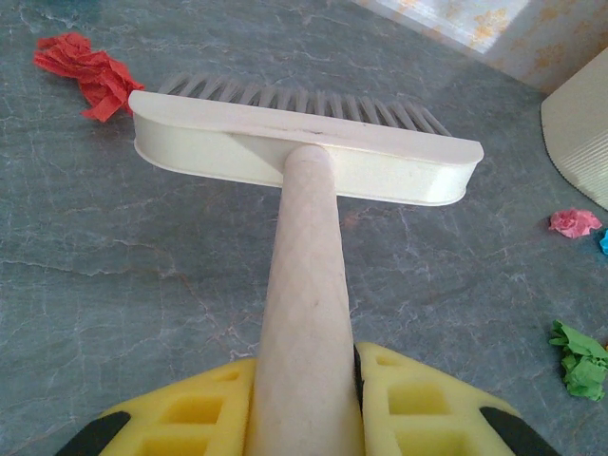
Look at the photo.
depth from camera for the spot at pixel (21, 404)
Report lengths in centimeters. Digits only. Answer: 18.2
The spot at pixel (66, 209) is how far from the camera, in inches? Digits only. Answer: 9.1
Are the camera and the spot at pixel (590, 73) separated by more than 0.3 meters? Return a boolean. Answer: true
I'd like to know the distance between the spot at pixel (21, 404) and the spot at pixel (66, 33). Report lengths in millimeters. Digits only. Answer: 261
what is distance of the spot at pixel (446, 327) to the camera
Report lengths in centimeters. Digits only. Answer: 32.0
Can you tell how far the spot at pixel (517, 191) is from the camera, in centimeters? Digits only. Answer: 46.6
